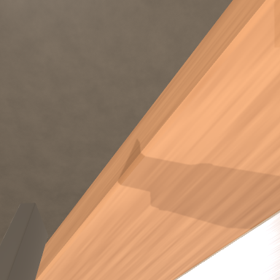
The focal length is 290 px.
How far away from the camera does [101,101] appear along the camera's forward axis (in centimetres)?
82.7

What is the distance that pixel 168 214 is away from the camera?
0.16m

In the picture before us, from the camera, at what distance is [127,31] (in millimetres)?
722

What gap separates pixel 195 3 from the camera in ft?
2.28

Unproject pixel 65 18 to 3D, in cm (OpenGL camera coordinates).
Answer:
(-17.5, 28.8, -69.6)

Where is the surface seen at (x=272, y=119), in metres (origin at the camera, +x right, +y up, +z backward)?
(0.060, 0.009, -0.130)

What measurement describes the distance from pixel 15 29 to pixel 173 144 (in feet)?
2.30

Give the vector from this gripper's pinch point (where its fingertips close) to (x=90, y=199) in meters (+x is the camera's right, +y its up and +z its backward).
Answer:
(-0.044, -0.008, -0.067)

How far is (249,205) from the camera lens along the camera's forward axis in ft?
0.53

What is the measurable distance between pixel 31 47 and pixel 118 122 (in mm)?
304

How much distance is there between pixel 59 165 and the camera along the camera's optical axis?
3.112 ft

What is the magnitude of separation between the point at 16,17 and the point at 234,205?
705 millimetres

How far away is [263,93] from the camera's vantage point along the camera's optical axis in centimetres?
12.2

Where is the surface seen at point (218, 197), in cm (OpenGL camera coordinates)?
(4.3, -3.1, -15.7)

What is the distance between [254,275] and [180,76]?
0.515 ft

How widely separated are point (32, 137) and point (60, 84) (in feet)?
0.66

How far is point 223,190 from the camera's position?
0.15 m

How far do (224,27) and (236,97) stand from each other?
29mm

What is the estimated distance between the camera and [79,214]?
17.6cm
